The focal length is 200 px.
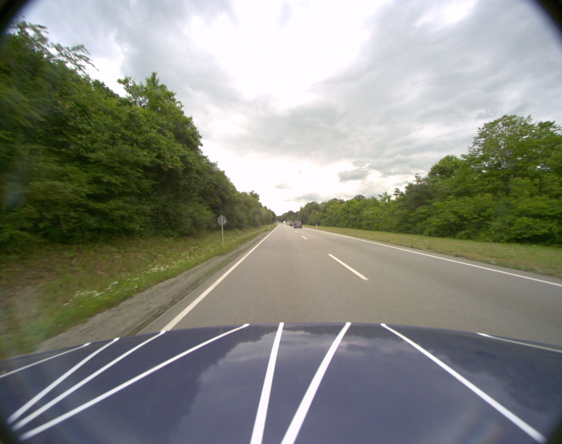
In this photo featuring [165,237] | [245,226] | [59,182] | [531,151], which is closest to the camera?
[59,182]

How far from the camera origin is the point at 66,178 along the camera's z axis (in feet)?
21.6

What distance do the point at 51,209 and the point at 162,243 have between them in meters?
5.27

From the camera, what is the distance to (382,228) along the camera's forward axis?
35670 mm

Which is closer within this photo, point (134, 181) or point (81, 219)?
point (81, 219)

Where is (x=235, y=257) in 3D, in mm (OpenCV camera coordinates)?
(-2306, 1656, 9740)

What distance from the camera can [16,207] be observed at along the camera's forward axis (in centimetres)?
554

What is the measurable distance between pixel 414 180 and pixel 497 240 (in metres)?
14.5

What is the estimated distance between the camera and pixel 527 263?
7807mm

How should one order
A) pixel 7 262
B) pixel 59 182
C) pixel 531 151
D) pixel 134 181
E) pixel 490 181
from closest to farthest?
1. pixel 7 262
2. pixel 59 182
3. pixel 134 181
4. pixel 531 151
5. pixel 490 181

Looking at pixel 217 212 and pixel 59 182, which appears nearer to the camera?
pixel 59 182

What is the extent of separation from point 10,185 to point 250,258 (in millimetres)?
7480

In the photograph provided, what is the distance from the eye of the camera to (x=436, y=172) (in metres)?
28.4

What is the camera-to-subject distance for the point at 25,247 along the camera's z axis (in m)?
5.80

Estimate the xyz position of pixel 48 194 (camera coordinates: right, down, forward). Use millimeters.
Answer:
(-6375, -821, 5380)

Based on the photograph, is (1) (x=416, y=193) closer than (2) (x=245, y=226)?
Yes

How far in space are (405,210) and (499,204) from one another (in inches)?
461

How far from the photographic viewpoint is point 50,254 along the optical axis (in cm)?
627

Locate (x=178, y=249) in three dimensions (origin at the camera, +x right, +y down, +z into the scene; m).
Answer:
(-5.96, 1.45, 11.40)

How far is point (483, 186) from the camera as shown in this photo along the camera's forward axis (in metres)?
21.5

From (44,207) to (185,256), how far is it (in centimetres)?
558

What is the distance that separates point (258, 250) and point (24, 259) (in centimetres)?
873

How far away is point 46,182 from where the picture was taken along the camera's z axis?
608 centimetres
